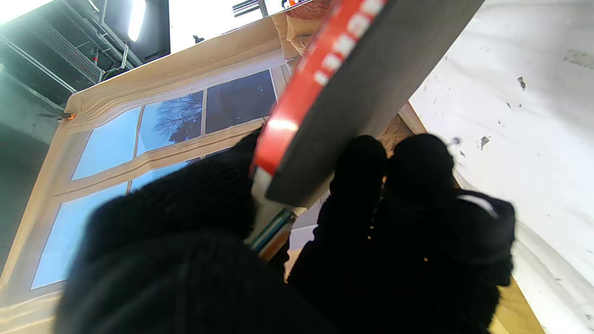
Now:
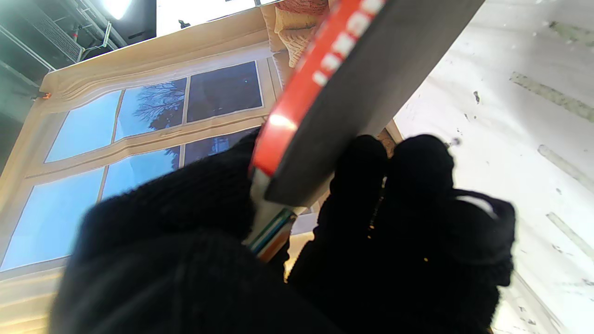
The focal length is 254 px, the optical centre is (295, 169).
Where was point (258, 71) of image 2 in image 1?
[273, 79]
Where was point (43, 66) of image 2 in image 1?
[67, 89]
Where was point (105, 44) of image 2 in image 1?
[123, 66]
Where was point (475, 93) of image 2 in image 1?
[519, 78]
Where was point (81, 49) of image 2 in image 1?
[102, 72]
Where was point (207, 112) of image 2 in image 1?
[225, 122]
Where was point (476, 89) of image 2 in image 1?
[520, 75]
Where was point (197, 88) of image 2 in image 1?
[214, 99]
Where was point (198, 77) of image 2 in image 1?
[214, 89]
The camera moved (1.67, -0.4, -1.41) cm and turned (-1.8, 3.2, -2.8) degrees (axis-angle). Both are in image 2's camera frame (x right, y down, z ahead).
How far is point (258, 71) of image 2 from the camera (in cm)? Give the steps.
Match in image 1: (273, 79)
Lens distortion: small
Corrected for the turn = (273, 79) rotated by (1.8, -3.2, 2.8) degrees = (263, 68)
Shift in x = 263 - 258 = 5 px, too small to triangulate
Depth by eye: about 76.3 cm
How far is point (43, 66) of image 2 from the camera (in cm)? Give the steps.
Match in image 1: (67, 89)
Lens distortion: small
Corrected for the turn = (67, 89) rotated by (1.8, -3.2, 2.8) degrees = (42, 63)
Shift in y = 63 - 66 = -3 px, too small to triangulate
Depth by eye: about 233.7 cm
